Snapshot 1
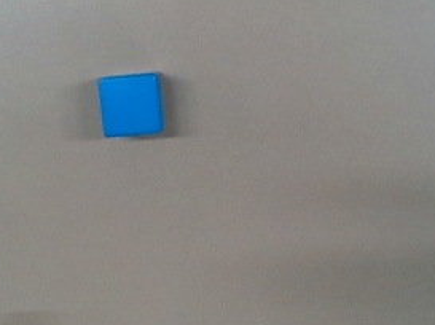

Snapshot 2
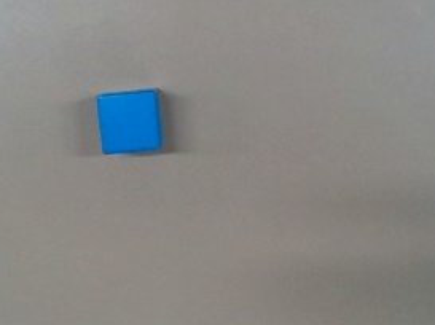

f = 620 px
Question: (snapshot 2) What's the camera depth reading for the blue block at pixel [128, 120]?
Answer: approximately 0.517 m

